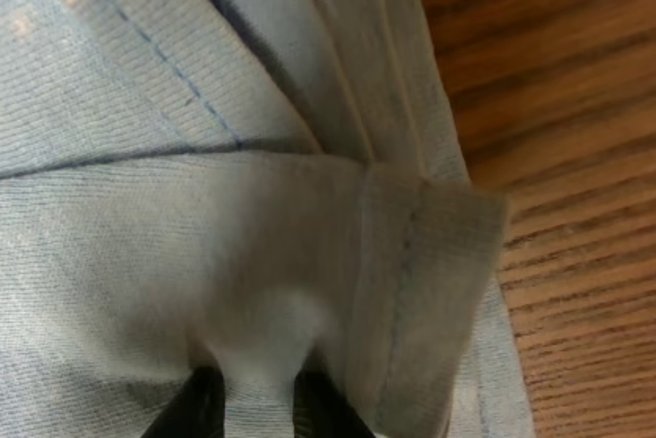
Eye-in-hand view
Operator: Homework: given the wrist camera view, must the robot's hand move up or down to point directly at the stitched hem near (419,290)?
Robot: From the wrist cam's viewpoint, getting the tool on the stitched hem near (419,290) means going up.
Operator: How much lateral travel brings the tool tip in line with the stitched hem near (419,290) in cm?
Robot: The side offset from the fingertips to the stitched hem near (419,290) works out to 2.6cm to the right.
